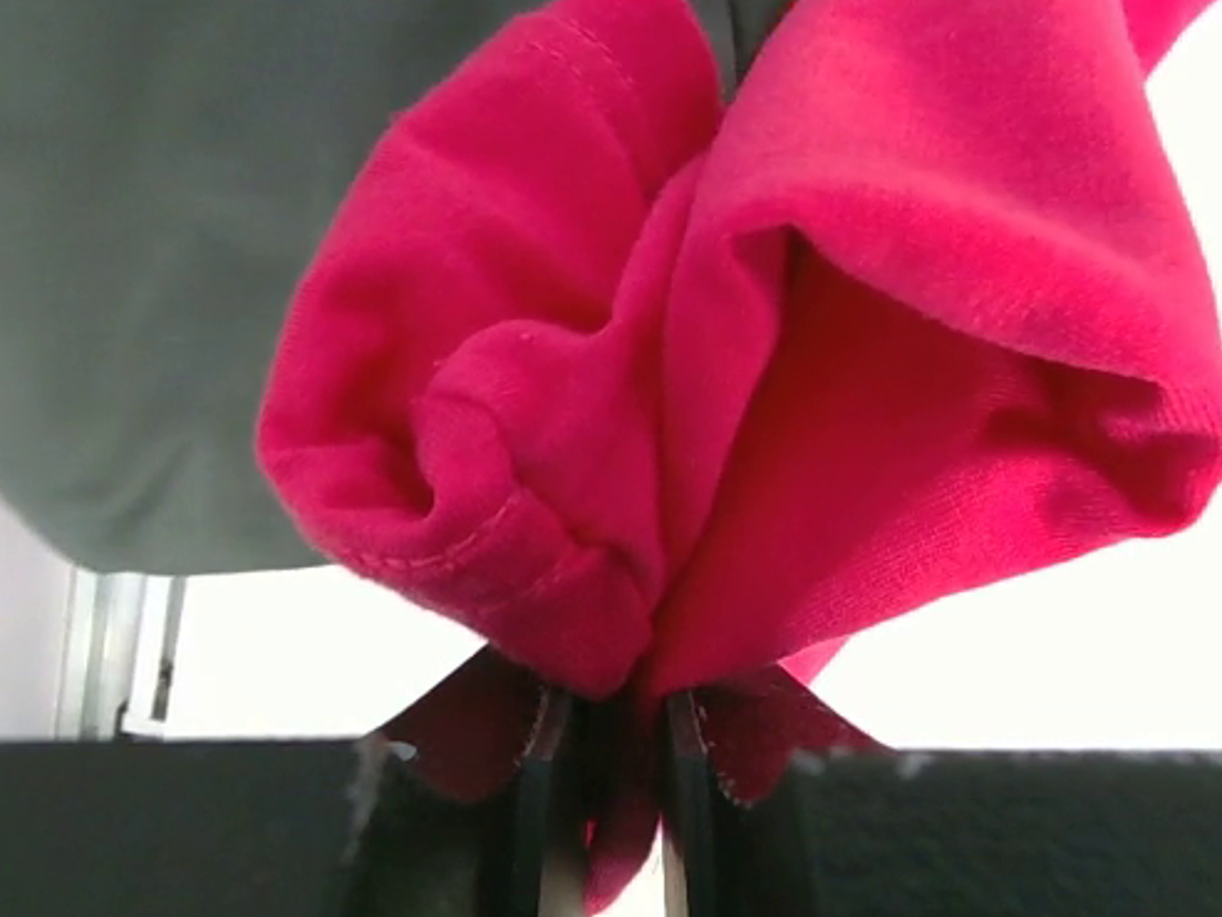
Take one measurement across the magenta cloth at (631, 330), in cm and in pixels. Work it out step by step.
True size ≈ 9.9 cm
Edge pixels: (262, 434), (1174, 179)
Size in pixels = sqrt((1174 - 262)^2 + (434 - 179)^2) = 947 px
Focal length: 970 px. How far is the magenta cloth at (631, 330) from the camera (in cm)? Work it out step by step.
Depth = focal length * true size / size in pixels = 970 * 9.9 / 947 = 10.1 cm
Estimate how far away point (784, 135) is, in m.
0.100
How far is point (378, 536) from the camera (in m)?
0.092
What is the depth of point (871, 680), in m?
0.378
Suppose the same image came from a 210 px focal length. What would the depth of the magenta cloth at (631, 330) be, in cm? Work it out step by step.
Depth = focal length * true size / size in pixels = 210 * 9.9 / 947 = 2.2 cm
